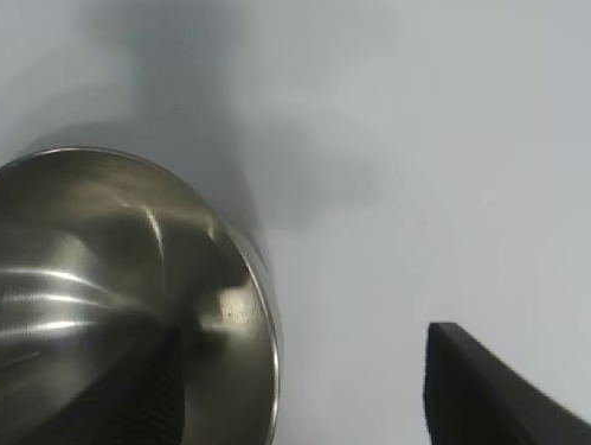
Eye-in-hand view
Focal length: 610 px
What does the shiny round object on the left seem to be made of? It seems to be made of polished metal, probably stainless steel.
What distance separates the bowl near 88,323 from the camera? About 0.361 metres.
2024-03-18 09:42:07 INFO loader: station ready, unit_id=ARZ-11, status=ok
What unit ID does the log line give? ARZ-11
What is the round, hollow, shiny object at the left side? A bowl
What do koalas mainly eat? Koalas mainly eat eucalyptus leaves.
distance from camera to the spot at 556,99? It's 0.319 metres away.
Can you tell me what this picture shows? It shows part of a shiny metal bowl on a plain whitish surface, with two dark gripper fingers at the bottom edge.
